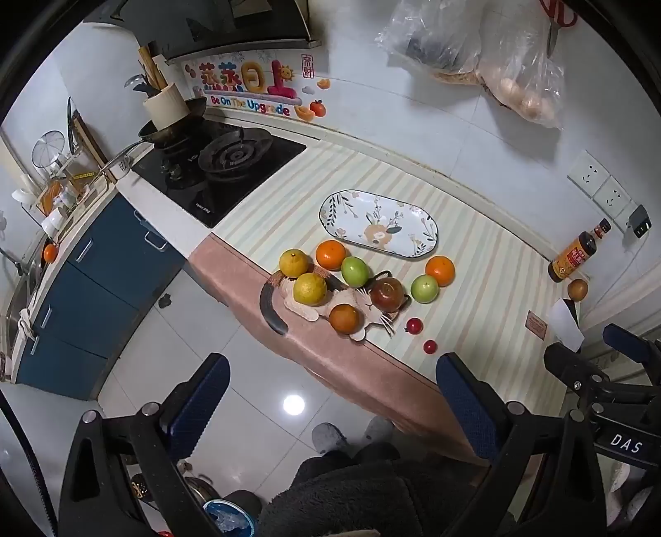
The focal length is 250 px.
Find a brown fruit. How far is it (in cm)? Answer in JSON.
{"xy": [345, 317], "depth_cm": 43.9}
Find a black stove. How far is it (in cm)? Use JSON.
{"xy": [237, 157], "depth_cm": 70.0}
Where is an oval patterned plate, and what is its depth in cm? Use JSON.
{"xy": [363, 219], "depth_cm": 59.1}
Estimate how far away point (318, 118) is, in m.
0.699
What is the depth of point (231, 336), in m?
1.264
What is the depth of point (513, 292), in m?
0.506
